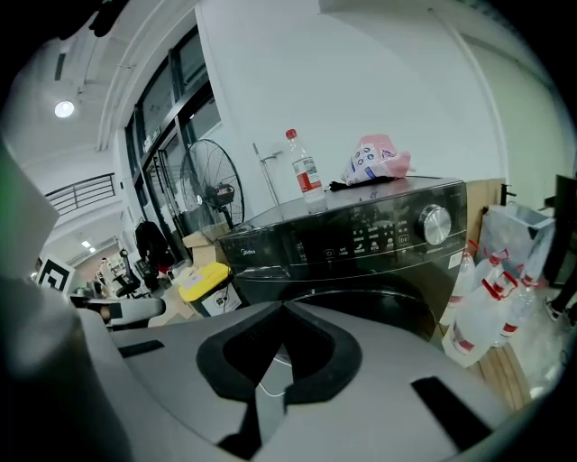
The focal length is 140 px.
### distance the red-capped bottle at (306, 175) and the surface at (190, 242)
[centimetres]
151.7 cm

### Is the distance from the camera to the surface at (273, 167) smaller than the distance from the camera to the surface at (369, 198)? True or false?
false

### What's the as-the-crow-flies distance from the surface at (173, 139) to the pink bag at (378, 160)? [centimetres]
263.8 cm

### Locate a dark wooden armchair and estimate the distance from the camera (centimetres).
I can't spot any dark wooden armchair.

